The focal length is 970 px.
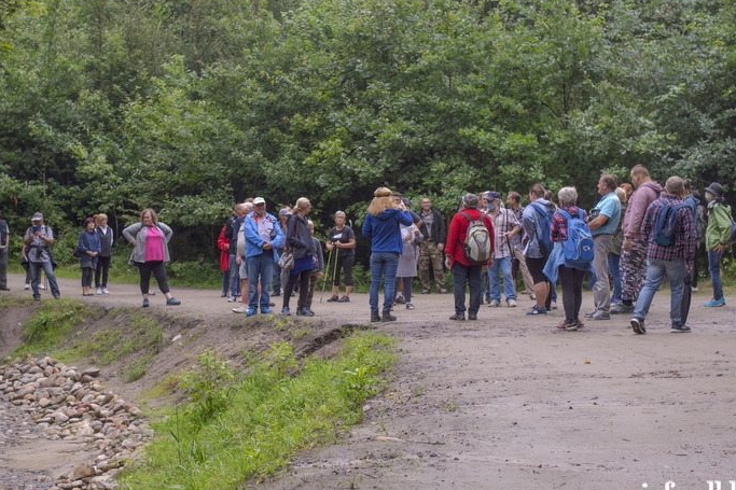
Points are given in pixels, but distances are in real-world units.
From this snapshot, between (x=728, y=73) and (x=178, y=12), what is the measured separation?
977 inches

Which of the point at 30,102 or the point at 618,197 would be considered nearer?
the point at 618,197

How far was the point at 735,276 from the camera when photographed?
2181 cm

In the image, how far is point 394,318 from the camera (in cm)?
1397

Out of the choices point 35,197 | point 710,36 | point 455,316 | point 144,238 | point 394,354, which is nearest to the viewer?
point 394,354

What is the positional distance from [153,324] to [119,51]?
19.1 m

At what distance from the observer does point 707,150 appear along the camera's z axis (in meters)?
22.3

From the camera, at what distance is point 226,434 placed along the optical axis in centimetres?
1015

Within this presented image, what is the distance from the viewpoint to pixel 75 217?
31.5 m

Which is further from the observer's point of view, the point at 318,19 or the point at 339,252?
the point at 318,19

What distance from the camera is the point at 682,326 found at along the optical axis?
41.1ft

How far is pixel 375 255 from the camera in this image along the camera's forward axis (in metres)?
13.8

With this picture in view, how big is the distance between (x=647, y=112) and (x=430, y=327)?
13209 millimetres

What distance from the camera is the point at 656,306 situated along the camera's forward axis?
54.2 feet

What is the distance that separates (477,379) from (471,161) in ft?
49.9

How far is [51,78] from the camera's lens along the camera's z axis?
3155 centimetres

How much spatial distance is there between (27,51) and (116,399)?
20.7m

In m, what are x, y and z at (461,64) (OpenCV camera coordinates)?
(2.36, -4.57, 24.50)

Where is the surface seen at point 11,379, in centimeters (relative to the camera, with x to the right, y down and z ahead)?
(-645, 244, 1734)

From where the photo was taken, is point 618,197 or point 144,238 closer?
point 618,197

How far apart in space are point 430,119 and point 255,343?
447 inches

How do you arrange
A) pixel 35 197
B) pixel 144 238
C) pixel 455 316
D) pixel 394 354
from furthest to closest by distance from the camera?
pixel 35 197 > pixel 144 238 > pixel 455 316 > pixel 394 354

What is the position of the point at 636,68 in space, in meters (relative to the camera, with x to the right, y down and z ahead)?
(6.55, -4.32, 23.88)
